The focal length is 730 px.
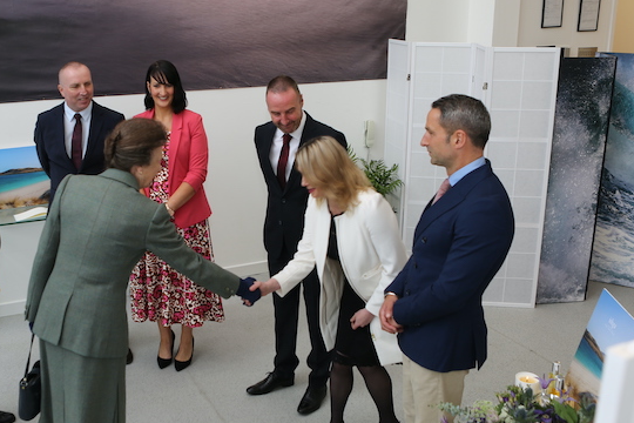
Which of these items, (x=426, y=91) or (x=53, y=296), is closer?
(x=53, y=296)

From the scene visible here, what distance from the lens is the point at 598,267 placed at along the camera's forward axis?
5833 mm

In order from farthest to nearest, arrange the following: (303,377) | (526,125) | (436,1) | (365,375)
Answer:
(436,1)
(526,125)
(303,377)
(365,375)

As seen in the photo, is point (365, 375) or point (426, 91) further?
point (426, 91)

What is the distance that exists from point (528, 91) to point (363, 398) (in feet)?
7.59

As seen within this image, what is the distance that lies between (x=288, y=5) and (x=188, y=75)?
3.13 ft

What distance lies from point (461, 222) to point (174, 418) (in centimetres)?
204

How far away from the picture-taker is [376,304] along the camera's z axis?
3.05m

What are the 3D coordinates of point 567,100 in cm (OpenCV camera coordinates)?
(168, -75, 518)

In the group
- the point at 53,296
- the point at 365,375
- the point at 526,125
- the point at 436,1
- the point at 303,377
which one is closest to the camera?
the point at 53,296

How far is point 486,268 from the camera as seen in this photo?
2531 millimetres

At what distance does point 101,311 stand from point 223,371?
1.77 metres

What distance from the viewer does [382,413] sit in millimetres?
3471

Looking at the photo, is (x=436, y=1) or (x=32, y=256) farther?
(x=436, y=1)

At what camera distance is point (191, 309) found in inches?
167

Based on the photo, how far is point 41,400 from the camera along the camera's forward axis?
9.27ft

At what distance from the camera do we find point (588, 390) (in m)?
2.44

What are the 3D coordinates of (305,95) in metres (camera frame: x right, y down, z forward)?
(-0.09, -0.90, 5.71)

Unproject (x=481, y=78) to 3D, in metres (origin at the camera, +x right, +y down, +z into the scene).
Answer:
(1.08, -0.88, 4.98)

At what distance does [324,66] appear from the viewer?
18.8 feet

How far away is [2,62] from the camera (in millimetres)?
4558

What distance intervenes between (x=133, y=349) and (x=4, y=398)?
86cm

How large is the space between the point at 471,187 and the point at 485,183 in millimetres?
47
